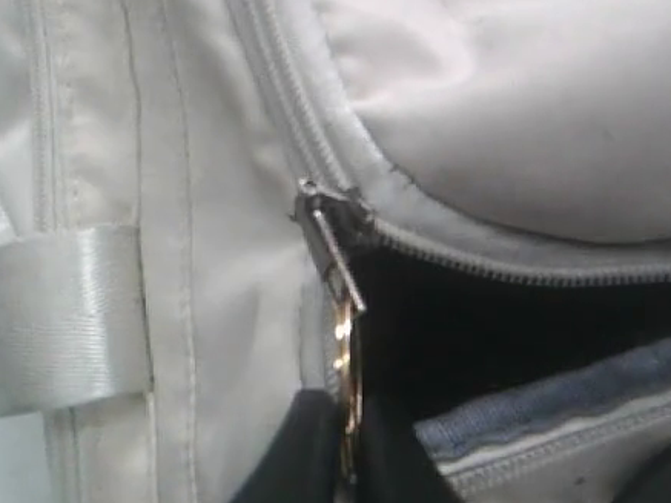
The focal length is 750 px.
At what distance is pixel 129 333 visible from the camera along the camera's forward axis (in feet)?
0.595

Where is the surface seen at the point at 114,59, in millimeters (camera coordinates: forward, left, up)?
(193, 56, 49)

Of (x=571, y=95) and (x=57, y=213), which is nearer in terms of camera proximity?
(x=571, y=95)

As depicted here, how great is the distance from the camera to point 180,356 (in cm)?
18.2

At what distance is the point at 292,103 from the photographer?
159 mm

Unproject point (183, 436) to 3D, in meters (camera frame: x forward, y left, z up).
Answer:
(0.179, 0.036, -0.044)

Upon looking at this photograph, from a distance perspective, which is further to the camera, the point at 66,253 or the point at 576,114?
the point at 66,253

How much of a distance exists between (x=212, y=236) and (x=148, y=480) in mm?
60

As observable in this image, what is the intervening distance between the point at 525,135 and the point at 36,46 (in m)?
0.125

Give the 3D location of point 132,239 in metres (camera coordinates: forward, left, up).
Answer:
(0.187, 0.050, 0.003)

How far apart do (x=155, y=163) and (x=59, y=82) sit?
0.106ft

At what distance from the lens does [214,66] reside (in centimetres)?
17.6

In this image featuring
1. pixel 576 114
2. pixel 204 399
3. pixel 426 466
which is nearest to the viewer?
pixel 426 466

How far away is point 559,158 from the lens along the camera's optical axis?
0.480 feet

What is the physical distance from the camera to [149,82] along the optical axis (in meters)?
0.190

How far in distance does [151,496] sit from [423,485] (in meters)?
0.112

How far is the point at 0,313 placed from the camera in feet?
0.596

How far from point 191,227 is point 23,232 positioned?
4.1 centimetres

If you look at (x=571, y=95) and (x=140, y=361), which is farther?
(x=140, y=361)

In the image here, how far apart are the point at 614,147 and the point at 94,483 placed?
0.139 metres

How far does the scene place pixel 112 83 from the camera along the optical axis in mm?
192

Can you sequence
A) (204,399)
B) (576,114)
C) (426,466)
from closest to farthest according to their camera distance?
(426,466)
(576,114)
(204,399)

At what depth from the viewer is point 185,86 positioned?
0.609 ft
